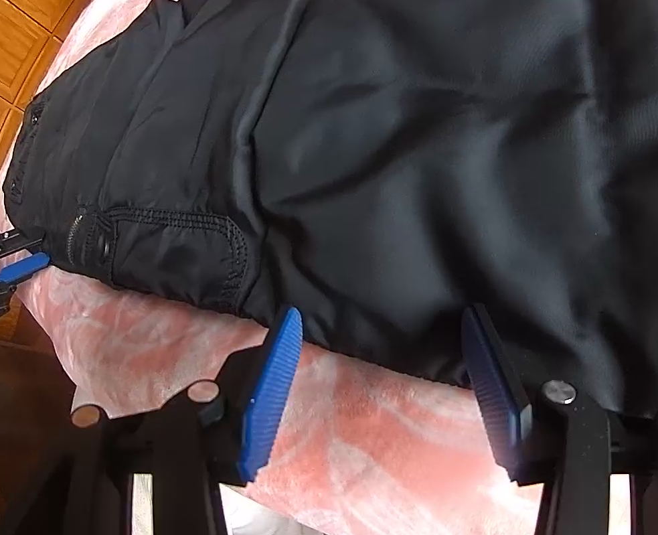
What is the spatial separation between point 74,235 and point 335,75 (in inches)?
8.75

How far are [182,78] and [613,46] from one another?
230 millimetres

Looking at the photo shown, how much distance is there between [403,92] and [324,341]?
9.8 centimetres

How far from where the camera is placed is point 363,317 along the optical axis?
5.44 inches

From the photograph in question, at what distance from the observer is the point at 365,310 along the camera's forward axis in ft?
0.449

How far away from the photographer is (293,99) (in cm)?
16.5

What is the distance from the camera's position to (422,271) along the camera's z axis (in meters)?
0.128

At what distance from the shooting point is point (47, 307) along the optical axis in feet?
1.017

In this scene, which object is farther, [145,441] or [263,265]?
[263,265]

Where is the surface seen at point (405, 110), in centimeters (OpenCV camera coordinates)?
(2.8, -5.8, 14.2)

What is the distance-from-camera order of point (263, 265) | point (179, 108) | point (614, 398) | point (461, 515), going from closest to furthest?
1. point (614, 398)
2. point (461, 515)
3. point (263, 265)
4. point (179, 108)

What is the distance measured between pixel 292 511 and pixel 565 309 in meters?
0.135

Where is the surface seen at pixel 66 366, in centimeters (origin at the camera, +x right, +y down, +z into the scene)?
(-20.3, 8.2, 26.3)

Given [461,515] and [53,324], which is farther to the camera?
[53,324]

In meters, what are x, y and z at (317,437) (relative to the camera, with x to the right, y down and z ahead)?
(-0.006, 0.066, 0.151)

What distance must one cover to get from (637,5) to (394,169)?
11.5 centimetres

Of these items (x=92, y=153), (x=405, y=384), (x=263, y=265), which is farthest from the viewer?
(x=92, y=153)

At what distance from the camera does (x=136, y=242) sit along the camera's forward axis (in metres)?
0.212

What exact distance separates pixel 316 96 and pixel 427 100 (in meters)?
0.048

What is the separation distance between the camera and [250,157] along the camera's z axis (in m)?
0.175

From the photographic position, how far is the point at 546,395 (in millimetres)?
73

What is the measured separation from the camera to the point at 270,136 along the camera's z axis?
16.7 cm

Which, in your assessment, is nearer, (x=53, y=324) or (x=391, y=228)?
(x=391, y=228)
